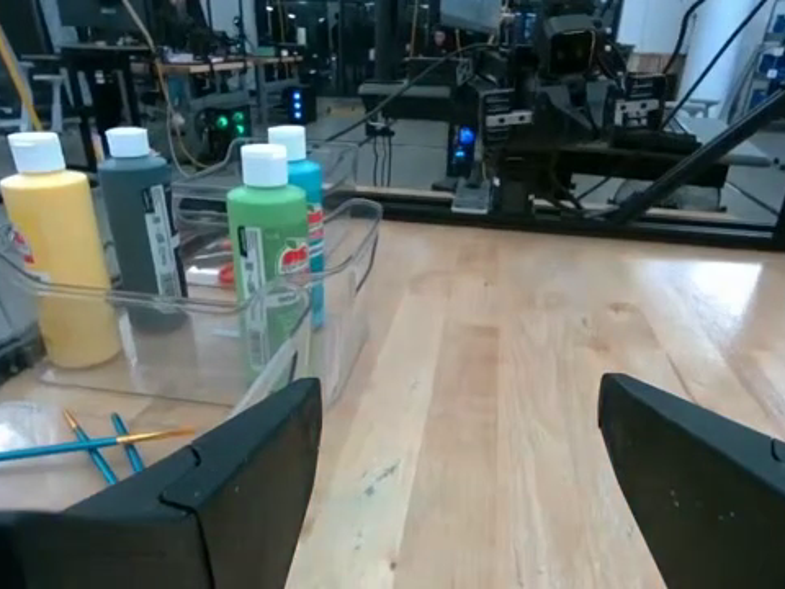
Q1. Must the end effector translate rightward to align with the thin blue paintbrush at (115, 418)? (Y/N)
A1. N

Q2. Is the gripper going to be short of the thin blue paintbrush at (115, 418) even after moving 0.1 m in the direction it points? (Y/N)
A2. Y

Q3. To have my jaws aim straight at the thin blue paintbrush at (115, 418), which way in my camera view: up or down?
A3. Down

